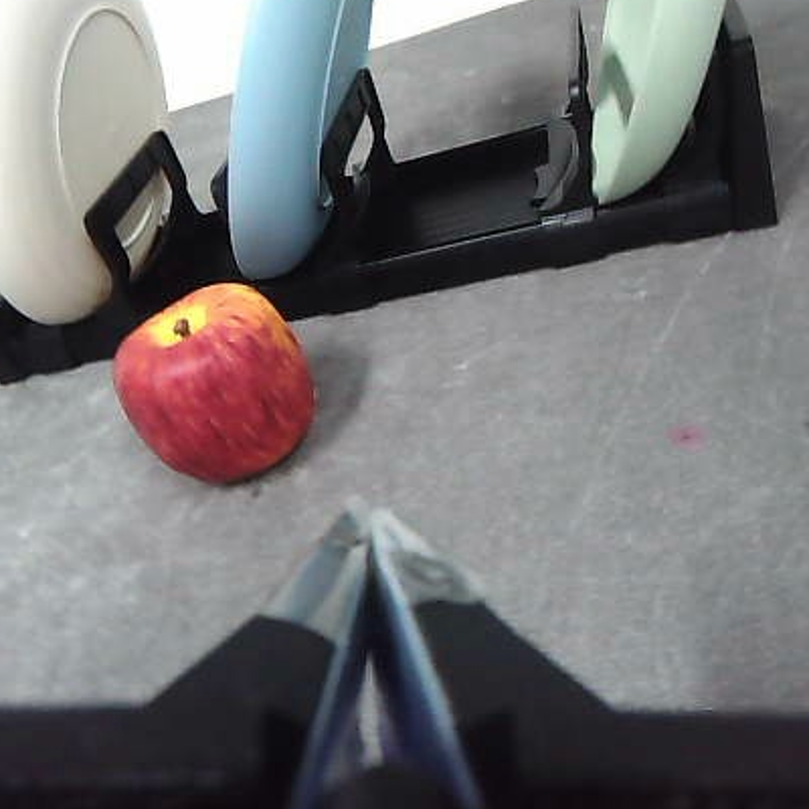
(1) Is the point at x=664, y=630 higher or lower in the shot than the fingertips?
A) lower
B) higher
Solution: A
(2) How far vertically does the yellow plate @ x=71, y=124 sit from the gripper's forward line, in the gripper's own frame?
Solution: 0.8 in up.
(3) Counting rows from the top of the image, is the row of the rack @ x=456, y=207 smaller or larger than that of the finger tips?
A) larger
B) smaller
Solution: B
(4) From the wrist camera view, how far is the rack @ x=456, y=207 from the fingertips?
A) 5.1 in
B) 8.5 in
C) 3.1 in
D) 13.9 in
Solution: D
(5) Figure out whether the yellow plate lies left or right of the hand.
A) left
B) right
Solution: A
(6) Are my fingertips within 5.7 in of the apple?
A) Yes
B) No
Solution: B
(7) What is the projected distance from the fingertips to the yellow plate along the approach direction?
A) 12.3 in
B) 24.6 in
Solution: A
